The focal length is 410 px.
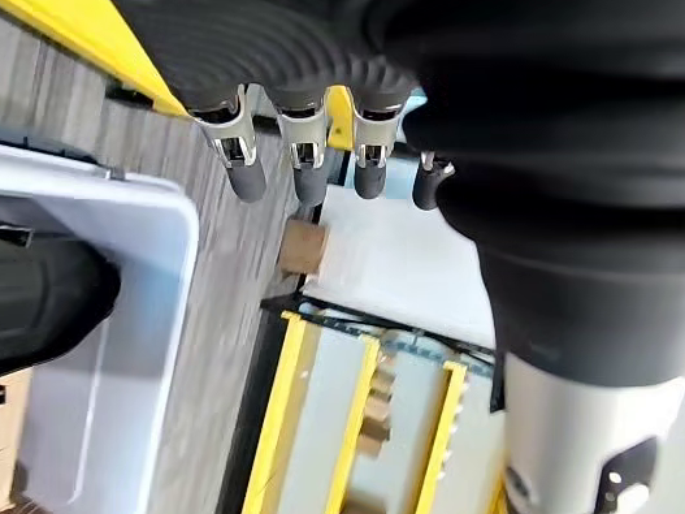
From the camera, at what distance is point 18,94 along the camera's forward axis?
61.6cm

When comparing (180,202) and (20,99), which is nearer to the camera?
(180,202)

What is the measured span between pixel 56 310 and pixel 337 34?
1.474ft

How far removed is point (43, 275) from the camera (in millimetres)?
386

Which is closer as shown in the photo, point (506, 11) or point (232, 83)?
point (506, 11)

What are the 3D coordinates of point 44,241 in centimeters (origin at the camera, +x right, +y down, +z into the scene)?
(-28.1, -1.4, 37.9)

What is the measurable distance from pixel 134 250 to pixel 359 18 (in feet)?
1.547

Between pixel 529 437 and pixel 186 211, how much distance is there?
43.2 cm

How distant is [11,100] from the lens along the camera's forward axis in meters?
0.606

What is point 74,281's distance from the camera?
422mm

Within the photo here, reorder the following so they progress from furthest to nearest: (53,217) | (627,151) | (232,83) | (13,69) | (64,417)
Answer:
1. (13,69)
2. (64,417)
3. (53,217)
4. (232,83)
5. (627,151)

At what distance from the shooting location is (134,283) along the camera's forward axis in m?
0.475

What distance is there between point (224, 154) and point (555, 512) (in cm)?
14.0

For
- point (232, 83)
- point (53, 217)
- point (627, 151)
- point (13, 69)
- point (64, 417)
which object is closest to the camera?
point (627, 151)

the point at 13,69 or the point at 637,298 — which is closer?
the point at 637,298

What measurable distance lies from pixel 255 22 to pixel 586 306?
0.226 feet

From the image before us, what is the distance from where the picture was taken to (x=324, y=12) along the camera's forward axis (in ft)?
0.220

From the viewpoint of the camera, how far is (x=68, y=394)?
1.468ft

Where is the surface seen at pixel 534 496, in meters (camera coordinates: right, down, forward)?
(0.032, 0.040, 0.066)

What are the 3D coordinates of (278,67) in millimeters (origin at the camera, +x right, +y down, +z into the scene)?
(-13, -39, 86)

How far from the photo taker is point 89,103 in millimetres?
720

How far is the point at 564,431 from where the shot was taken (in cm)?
6.0
